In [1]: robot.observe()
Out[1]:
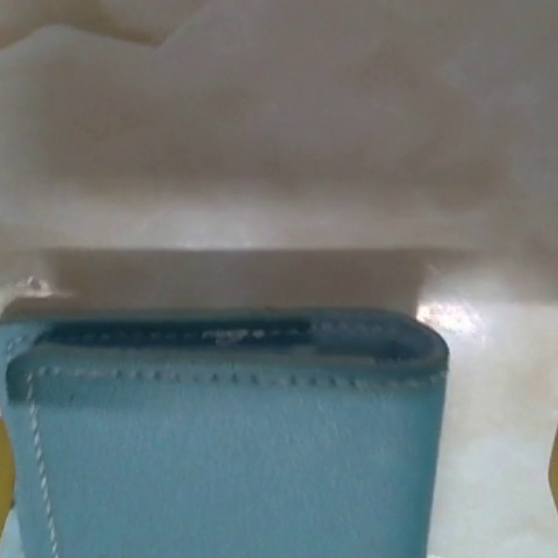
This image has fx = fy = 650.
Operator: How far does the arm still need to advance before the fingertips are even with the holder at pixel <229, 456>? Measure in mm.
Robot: 8 mm.
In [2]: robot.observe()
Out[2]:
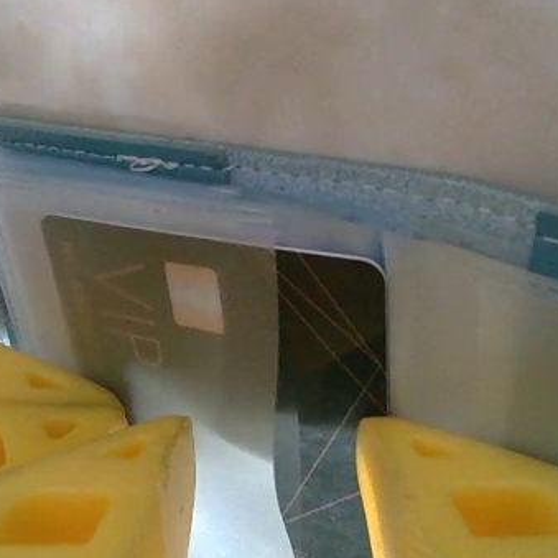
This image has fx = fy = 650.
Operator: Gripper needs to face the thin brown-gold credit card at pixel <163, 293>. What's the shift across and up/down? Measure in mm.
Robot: Left by 18 mm and up by 17 mm.
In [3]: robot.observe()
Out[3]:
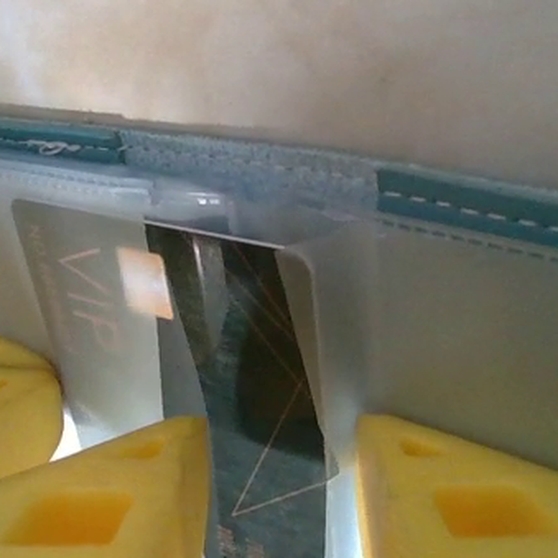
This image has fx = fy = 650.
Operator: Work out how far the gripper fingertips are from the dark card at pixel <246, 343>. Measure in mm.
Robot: 17 mm.
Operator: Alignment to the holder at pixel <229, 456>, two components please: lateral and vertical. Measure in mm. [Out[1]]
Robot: Left by 9 mm and down by 11 mm.
